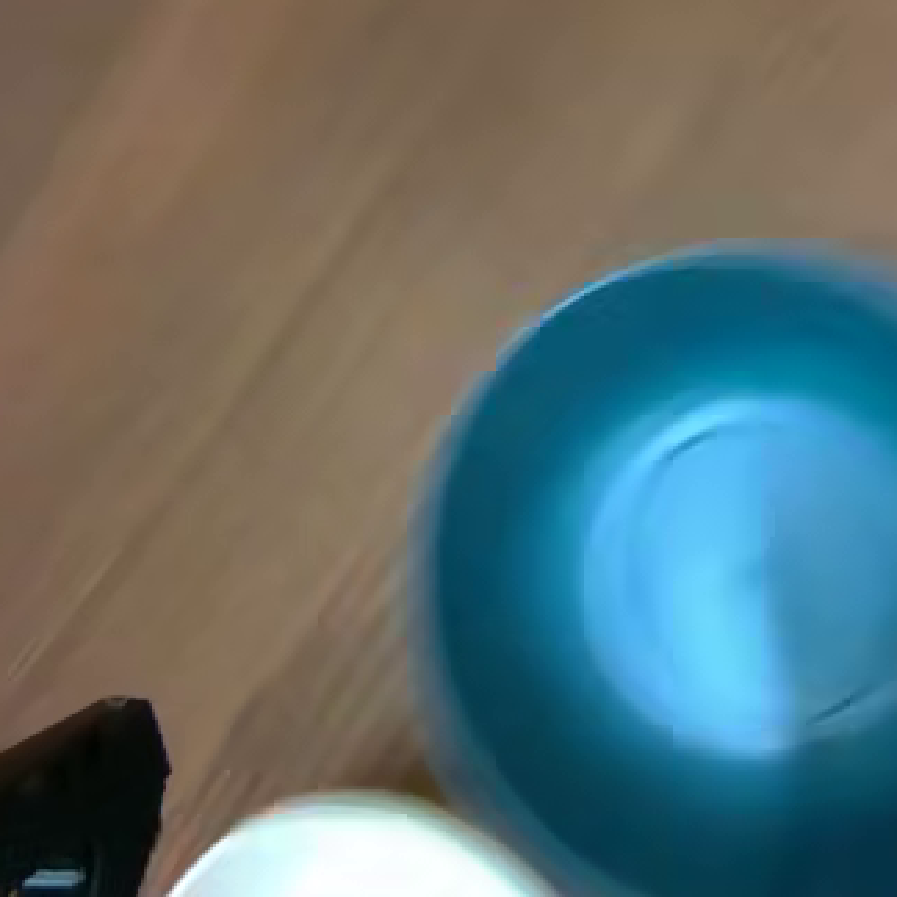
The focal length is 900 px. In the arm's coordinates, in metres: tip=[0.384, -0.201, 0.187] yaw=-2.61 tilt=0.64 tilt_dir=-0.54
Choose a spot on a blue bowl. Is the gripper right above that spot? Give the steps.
Blue bowl: at (751, 580)
Spot straight below the gripper: (785, 617)
Offset right in the picture ≈ -0.010 m
Offset up in the picture ≈ 0.011 m
Picture right, in the arm's axes = (cos(yaw), sin(yaw)) = (cos(-2.61), sin(-2.61)) = (-0.862, -0.507)
Picture up, in the arm's axes = (-sin(yaw), cos(yaw)) = (0.507, -0.862)
Move = offset right × picture right + offset up × picture up = -0.010 × (-0.862, -0.507) + 0.011 × (0.507, -0.862) = (0.014, -0.004) m
New position = tip + move = (0.384, -0.201) + (0.014, -0.004) = (0.398, -0.205) m
Distance to move = √(0.014² + (-0.004)²) = 0.015 m
Lined up (within 0.02 m)? 0.015 < 0.02, so yes
